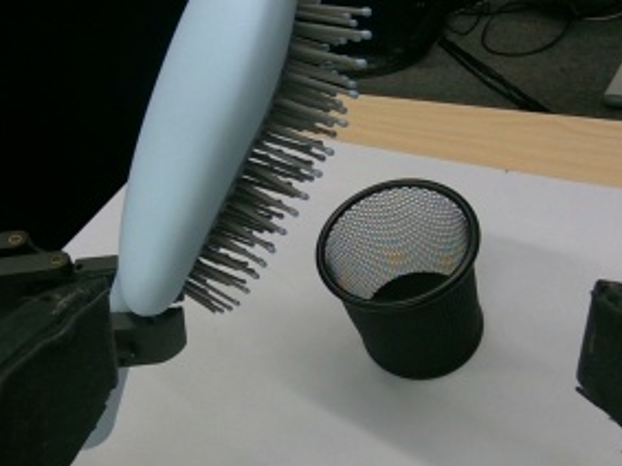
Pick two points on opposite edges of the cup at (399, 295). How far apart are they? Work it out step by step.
Physical size: about 12.5 cm
Edges: (394, 181), (404, 377)
Apparent size = sqrt((404 - 394)^2 + (377 - 181)^2) = 196 px
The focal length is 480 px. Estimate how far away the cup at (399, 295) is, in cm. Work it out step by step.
Depth = focal length * physical size / apparent size = 480 * 12.5 / 196 = 30.6 cm
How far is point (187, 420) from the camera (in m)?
0.351
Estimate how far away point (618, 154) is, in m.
0.391
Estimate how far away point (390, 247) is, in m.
0.325
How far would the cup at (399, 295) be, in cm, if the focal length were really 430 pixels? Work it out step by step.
Depth = focal length * physical size / apparent size = 430 * 12.5 / 196 = 27.4 cm
